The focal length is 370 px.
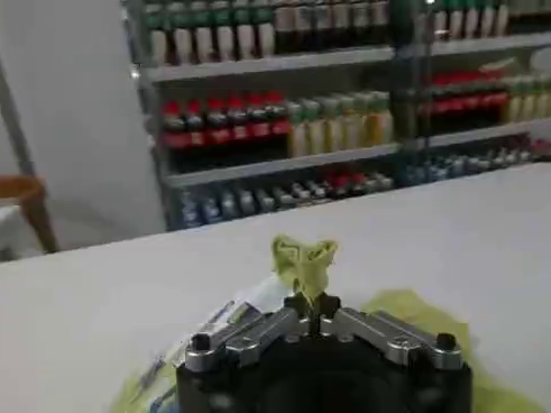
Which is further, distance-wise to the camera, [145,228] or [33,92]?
[145,228]

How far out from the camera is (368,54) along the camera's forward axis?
136.7cm

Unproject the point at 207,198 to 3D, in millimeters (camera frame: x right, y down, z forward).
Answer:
(-282, -34, 1547)

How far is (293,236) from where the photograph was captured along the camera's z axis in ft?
1.834

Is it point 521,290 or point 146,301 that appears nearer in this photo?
point 521,290

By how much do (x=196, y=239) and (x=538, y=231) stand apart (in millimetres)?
490

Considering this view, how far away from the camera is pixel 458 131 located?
1505 millimetres

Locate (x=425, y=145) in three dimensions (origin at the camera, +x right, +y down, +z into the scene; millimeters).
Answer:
(580, -236, 1407)

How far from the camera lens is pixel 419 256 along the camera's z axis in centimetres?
45.8

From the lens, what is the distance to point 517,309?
34.0cm

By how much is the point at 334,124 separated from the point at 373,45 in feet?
1.116

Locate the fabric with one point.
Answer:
[303,260]

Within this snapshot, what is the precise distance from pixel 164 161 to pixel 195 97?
1.417ft

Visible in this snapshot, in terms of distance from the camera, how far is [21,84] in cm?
165.3

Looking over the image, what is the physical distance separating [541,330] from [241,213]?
1.178 metres

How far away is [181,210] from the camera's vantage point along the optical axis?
1527 mm

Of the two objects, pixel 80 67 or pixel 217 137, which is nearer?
pixel 217 137

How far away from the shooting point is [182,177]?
130.7 centimetres
